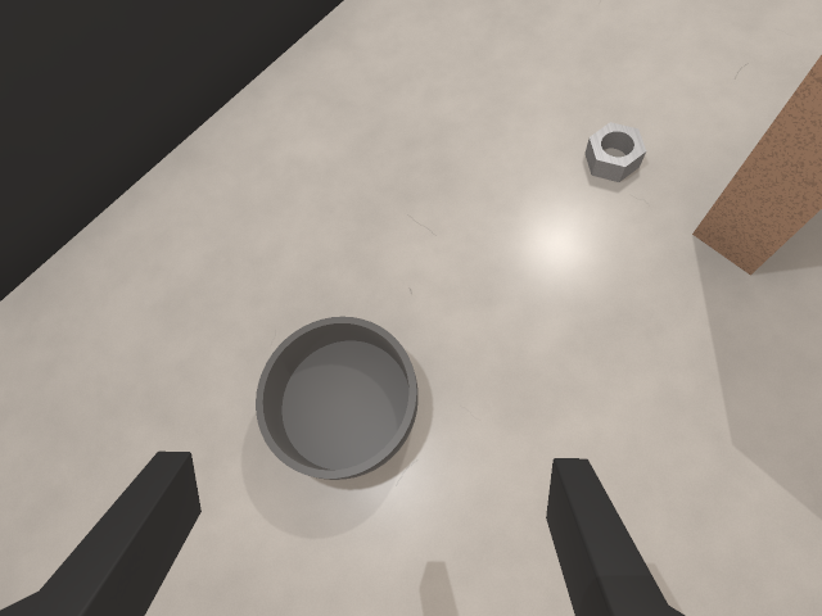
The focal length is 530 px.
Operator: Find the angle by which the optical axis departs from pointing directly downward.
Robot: 23 deg
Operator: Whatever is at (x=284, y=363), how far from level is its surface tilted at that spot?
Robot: 85 deg
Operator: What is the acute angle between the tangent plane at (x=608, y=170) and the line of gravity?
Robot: 1 deg
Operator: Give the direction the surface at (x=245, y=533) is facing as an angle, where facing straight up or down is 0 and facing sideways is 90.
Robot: 0 deg
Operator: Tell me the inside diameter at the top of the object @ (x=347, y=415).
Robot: 8.1 cm
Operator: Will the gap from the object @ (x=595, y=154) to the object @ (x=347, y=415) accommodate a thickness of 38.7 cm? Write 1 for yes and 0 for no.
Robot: 0
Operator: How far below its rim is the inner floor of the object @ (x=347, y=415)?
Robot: 2.4 cm
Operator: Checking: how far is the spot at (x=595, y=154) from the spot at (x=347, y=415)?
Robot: 22.8 cm
